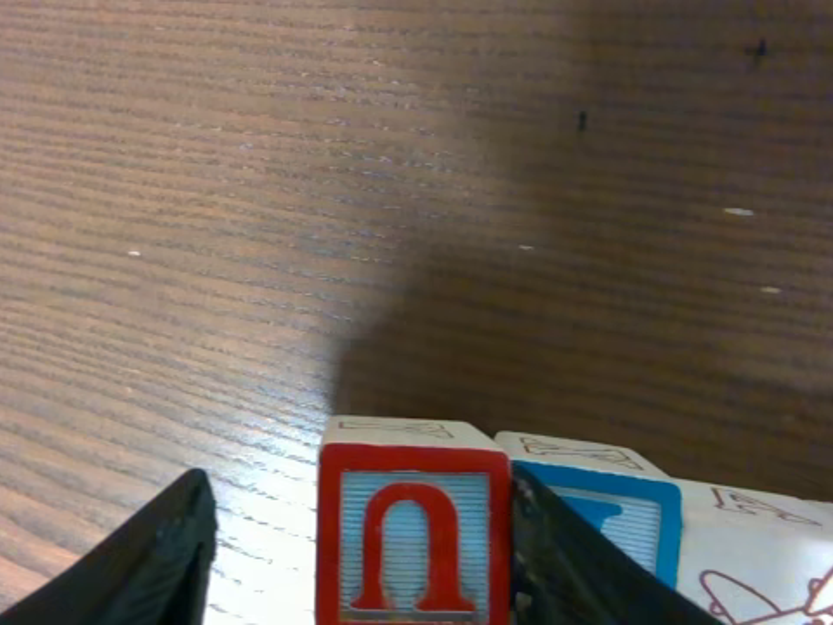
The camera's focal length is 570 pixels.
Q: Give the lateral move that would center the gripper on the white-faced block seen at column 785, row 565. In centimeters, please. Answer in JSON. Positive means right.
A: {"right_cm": 6.9}
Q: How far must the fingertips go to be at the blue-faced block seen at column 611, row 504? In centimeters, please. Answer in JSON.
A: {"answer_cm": 4.5}
